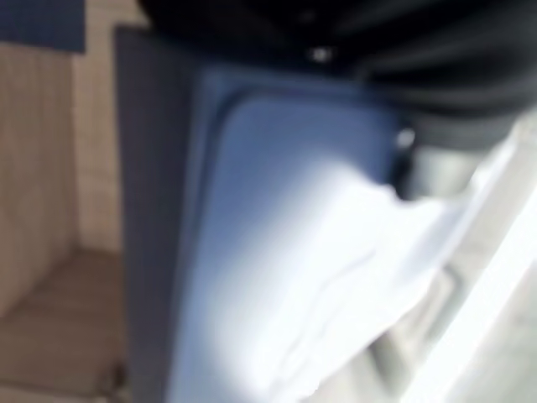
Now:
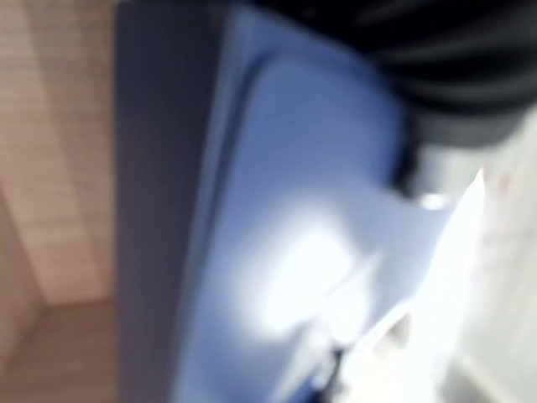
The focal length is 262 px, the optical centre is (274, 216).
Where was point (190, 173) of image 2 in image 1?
on the gripper
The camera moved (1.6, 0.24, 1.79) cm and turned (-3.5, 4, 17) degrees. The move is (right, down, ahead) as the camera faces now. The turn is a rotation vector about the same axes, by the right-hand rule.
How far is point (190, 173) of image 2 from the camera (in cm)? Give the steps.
Same point in image 1: it moves with the camera, so can't triangulate
Depth: about 6.2 cm
